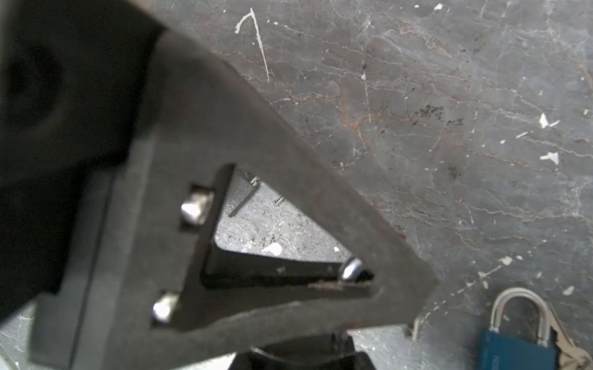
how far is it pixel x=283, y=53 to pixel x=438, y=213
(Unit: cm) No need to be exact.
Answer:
Approx. 17 centimetres
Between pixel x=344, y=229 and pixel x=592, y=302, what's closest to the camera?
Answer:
Pixel x=344, y=229
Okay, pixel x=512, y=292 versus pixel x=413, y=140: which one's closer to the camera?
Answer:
Pixel x=512, y=292
